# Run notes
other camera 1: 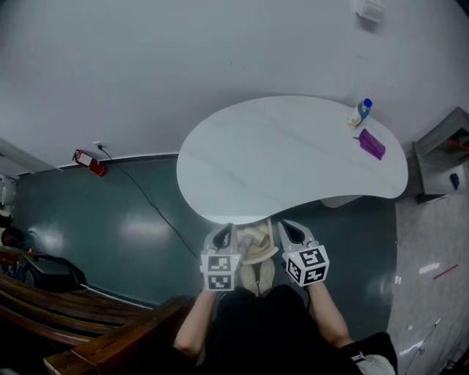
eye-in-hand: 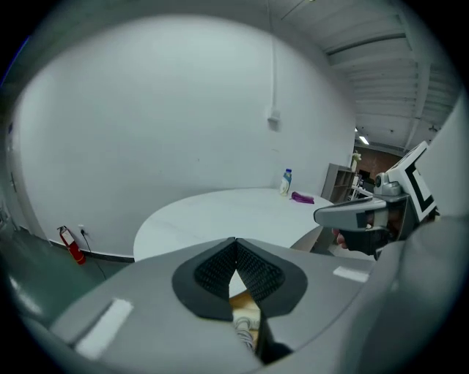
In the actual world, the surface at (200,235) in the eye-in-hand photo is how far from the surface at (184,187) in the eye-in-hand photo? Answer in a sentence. My estimate is 439 mm.
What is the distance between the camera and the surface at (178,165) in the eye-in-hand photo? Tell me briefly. About 658 mm from the camera.
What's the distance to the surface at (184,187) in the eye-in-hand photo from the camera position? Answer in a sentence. It's roughly 712 mm from the lens.
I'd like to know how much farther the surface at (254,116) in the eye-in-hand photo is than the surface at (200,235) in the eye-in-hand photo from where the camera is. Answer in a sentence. The surface at (254,116) in the eye-in-hand photo sits 338 mm further back.
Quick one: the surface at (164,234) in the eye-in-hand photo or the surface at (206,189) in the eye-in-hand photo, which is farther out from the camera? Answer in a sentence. That's the surface at (206,189) in the eye-in-hand photo.
